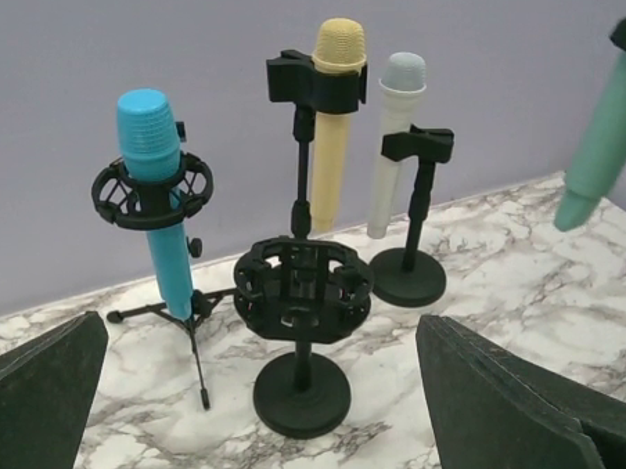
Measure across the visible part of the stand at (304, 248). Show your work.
True size ~ 37.5 cm
Edge pixels: (296, 437), (313, 67)
Apparent size = sqrt((313 - 296)**2 + (437 - 67)**2) = 370 px
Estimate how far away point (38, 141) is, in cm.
59.8
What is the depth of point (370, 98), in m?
0.73
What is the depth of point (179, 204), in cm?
43.5
